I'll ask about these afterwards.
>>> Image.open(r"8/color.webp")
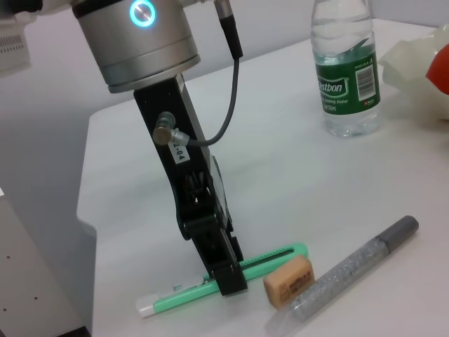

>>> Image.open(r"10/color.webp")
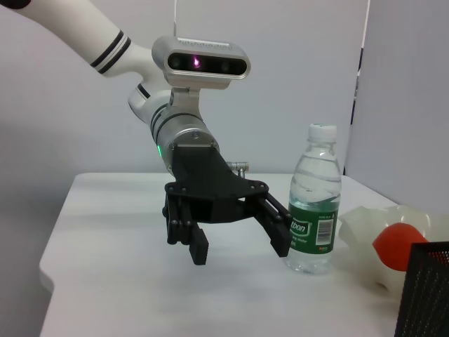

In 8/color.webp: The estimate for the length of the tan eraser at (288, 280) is 34 millimeters.
